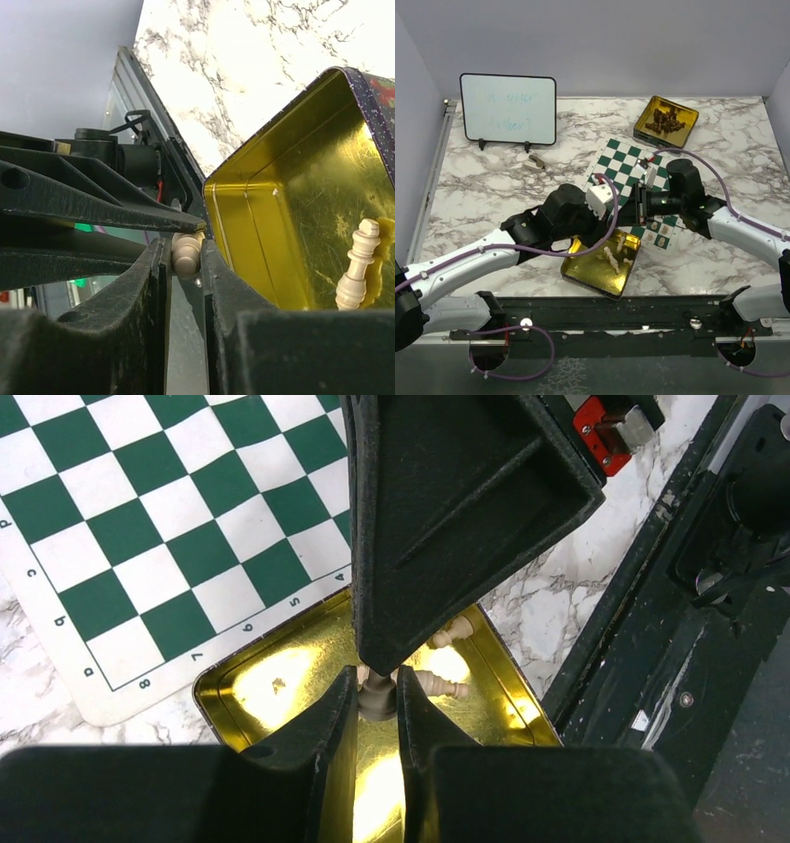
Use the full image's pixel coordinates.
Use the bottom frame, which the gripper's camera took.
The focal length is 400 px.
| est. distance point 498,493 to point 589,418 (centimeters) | 3 |
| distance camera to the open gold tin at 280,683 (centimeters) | 27 |
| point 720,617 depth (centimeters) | 34 |
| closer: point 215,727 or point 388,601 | point 388,601 |
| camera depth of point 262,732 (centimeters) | 27 |
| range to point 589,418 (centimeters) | 9 |
